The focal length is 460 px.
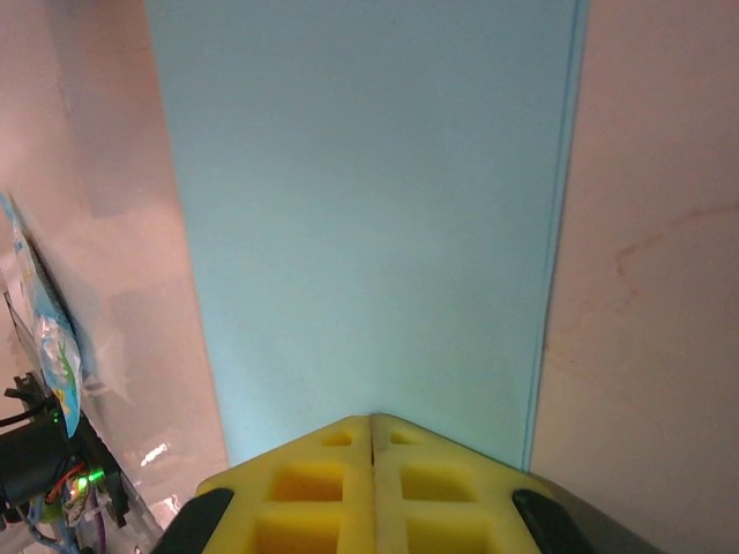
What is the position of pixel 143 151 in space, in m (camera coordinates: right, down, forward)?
(-0.069, -0.039, 0.139)

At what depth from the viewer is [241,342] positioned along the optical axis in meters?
0.127

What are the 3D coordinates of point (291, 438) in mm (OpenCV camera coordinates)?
(-20, 44, 122)

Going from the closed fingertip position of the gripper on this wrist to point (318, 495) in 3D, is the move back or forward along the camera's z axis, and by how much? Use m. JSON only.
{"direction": "back", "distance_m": 0.021}

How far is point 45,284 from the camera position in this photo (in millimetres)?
304

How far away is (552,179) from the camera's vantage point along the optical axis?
5.4 cm

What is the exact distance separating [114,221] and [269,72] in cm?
12.4

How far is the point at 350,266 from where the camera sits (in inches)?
3.34

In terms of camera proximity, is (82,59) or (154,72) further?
(82,59)

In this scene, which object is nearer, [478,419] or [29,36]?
[478,419]

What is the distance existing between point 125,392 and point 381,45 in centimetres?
25.5

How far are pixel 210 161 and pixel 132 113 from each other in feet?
0.154

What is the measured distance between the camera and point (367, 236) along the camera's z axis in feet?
0.261

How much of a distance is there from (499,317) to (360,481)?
0.031 metres

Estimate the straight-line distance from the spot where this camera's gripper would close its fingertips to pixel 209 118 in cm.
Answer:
8.1

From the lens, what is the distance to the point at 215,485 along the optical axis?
0.065 m

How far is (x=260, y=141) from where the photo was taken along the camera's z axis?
9.4 centimetres

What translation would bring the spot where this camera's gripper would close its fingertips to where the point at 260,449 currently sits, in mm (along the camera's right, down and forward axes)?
(-34, 20, 46)

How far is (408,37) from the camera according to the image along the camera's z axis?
63 millimetres

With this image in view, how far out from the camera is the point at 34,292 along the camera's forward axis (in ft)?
1.011

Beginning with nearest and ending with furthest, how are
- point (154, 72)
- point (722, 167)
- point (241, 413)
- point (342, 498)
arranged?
point (722, 167)
point (342, 498)
point (154, 72)
point (241, 413)

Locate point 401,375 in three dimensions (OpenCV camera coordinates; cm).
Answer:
(0.6, 1.8, 8.4)

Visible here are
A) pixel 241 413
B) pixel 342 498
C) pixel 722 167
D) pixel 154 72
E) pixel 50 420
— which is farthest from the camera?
pixel 50 420

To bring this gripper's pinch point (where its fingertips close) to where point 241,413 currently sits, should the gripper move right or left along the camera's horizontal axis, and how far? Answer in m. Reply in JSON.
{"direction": "left", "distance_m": 0.041}

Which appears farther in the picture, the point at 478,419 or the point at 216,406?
the point at 216,406

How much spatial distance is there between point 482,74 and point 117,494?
0.424 m

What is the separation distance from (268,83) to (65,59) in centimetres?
13.0
